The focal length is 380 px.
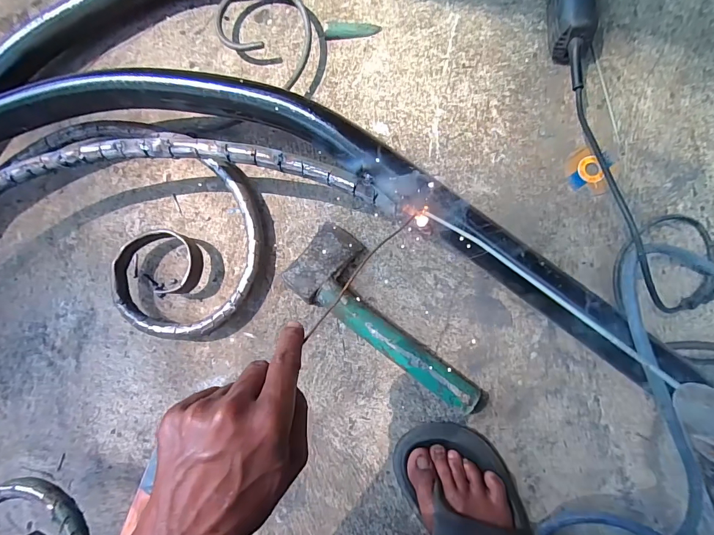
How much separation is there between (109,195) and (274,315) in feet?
0.941

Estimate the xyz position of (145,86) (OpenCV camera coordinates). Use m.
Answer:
(-0.229, -0.196, 0.412)

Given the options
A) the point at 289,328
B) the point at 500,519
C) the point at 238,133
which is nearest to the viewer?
the point at 289,328

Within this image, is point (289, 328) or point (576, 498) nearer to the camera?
point (289, 328)

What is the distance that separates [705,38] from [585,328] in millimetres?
410

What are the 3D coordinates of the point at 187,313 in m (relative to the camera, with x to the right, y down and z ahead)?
(-0.218, 0.060, 0.492)

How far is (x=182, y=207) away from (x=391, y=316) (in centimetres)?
31.1

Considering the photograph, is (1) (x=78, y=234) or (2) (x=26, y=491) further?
(1) (x=78, y=234)

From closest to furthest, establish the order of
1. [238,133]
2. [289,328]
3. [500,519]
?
[289,328]
[500,519]
[238,133]

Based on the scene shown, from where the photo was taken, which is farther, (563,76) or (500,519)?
(563,76)

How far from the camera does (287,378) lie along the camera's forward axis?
0.238 meters

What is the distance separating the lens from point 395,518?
442 mm

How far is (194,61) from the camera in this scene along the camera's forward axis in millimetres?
532

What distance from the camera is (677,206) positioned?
17.44 inches

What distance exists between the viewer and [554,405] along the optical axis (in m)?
0.436

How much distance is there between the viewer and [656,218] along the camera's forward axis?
0.440 meters

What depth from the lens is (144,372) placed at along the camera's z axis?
19.35 inches

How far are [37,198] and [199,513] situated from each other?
54.7 centimetres

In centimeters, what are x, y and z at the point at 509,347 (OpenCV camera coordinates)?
(17.9, 9.4, 44.6)

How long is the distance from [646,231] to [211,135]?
21.59 inches

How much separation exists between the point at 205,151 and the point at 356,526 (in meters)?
0.458

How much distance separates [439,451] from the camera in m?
0.412

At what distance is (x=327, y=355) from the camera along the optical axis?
468 millimetres
